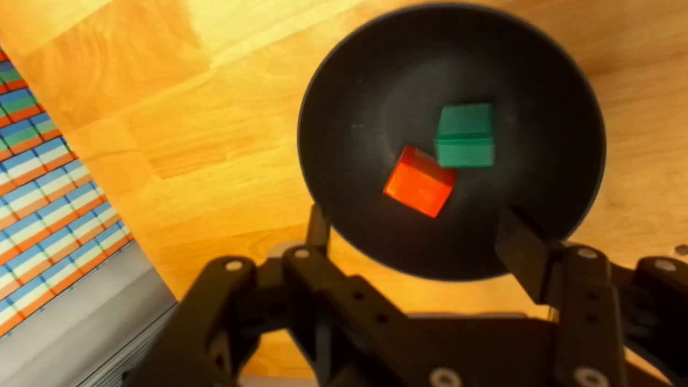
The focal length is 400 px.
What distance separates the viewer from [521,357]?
0.084 metres

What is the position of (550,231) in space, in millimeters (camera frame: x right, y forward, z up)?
(122, 236, -23)

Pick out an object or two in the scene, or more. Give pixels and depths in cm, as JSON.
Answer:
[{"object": "green block", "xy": [466, 136], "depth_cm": 23.2}, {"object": "red block", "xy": [422, 183], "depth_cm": 28.0}]

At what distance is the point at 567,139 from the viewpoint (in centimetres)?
23.1

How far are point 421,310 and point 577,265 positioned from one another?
29.5cm

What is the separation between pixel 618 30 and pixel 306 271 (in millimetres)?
232

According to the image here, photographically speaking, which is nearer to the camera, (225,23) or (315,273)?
(315,273)

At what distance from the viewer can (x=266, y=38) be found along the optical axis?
12.32 inches

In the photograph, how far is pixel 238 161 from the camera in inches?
15.14

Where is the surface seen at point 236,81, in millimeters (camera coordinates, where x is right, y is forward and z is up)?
(-91, 342, 95)

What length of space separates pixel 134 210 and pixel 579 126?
18.21 inches

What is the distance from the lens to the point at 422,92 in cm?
28.0

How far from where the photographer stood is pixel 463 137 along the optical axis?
233 mm

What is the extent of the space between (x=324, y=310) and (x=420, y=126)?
21.9cm

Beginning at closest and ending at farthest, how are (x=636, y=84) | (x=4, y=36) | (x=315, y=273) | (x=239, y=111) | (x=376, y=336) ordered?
1. (x=376, y=336)
2. (x=315, y=273)
3. (x=636, y=84)
4. (x=239, y=111)
5. (x=4, y=36)

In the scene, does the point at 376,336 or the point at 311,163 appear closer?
the point at 376,336

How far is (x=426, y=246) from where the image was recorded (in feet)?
0.930

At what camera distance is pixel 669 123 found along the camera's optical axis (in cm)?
23.9
